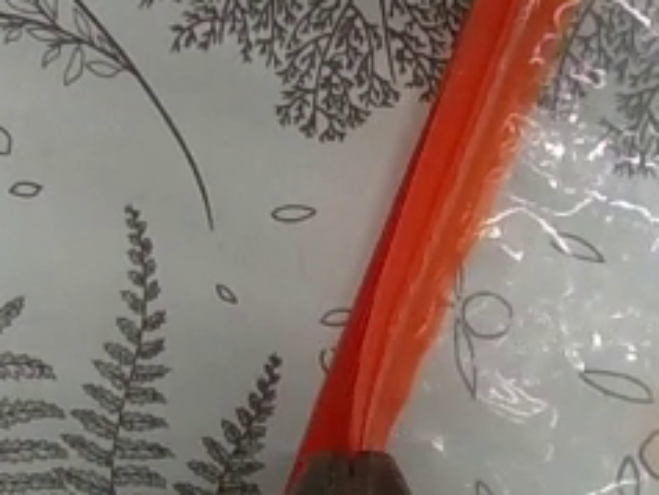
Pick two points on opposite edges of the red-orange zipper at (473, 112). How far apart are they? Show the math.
Actual size ~ 1.2 cm
Opposite edges: (434, 98), (522, 131)
Apparent size = sqrt((522 - 434)**2 + (131 - 98)**2) = 94 px
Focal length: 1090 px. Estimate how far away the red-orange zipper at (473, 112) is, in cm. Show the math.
Depth = focal length * actual size / apparent size = 1090 * 1.2 / 94 = 13.9 cm
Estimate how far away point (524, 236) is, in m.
0.146
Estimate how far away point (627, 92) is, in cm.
14.0
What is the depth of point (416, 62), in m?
0.141
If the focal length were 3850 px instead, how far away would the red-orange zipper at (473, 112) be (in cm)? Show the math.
Depth = focal length * actual size / apparent size = 3850 * 1.2 / 94 = 49.1 cm
